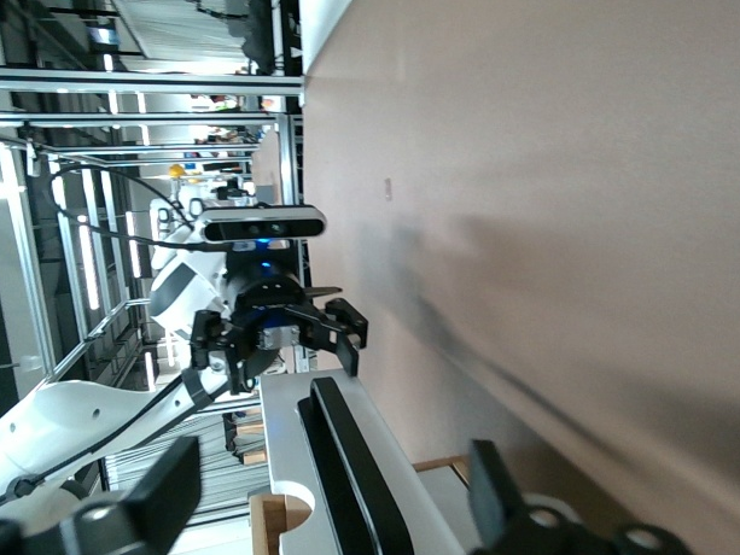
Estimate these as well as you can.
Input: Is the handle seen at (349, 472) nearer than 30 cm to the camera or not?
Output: yes
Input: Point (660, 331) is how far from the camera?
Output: Around 23.4 cm.
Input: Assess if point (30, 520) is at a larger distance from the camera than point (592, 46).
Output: yes
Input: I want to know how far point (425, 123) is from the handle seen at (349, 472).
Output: I'd say 36.6 cm.
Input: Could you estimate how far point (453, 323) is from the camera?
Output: 46.5 cm or so.
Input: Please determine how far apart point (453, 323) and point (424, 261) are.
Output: About 8.9 cm apart.
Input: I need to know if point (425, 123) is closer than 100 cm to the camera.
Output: yes
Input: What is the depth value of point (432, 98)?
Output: It's about 46.5 cm away.
